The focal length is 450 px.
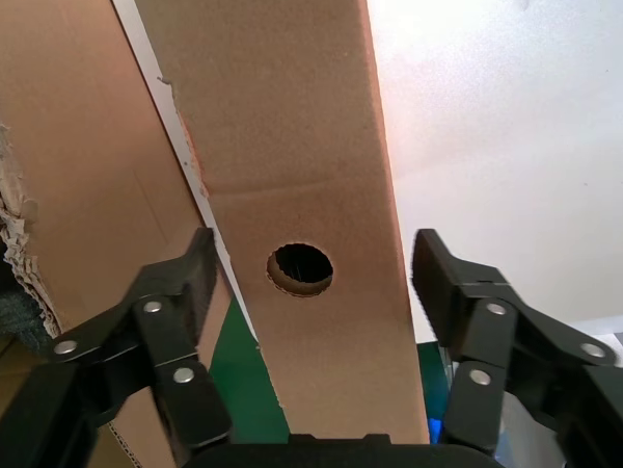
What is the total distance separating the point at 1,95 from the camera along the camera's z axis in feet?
0.714

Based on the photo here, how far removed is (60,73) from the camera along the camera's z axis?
26.7 centimetres

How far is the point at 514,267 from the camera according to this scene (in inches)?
17.84

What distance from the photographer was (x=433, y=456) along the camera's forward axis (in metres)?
0.073

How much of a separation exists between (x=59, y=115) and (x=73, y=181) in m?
0.040

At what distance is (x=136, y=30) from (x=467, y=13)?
0.248m

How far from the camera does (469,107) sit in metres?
0.363

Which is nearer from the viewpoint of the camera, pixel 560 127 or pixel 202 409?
pixel 202 409

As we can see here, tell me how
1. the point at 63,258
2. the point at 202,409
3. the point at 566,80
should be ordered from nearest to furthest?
the point at 202,409 < the point at 63,258 < the point at 566,80

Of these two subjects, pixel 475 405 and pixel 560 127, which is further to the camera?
pixel 560 127

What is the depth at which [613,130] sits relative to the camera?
37.0cm

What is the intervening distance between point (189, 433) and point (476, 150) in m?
0.360

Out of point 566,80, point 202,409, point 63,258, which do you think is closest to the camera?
point 202,409

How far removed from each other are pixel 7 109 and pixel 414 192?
0.312m

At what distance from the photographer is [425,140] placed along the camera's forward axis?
0.380 meters

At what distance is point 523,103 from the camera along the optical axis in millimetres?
359

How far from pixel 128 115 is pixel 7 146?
13.7cm

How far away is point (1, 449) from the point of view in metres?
0.074

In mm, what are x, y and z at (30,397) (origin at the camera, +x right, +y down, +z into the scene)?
(-55, 32, 85)

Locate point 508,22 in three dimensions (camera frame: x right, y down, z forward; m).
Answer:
(0.139, -0.150, 0.324)

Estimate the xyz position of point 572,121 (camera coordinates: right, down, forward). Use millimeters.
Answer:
(207, -90, 367)

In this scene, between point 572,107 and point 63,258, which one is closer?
point 63,258

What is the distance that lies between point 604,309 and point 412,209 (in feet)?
0.781
